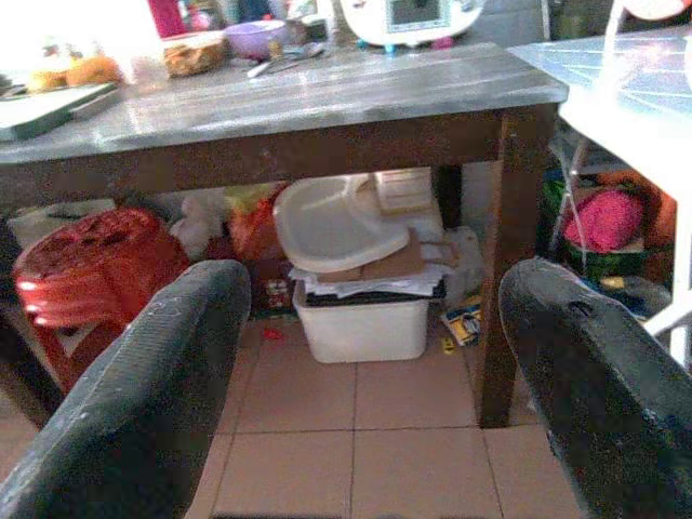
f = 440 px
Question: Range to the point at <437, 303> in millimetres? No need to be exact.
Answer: around 1163mm

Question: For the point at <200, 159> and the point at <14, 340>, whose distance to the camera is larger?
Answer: the point at <14, 340>

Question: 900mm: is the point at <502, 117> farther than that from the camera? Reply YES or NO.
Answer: NO

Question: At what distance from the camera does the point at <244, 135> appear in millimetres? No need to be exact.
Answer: around 555mm

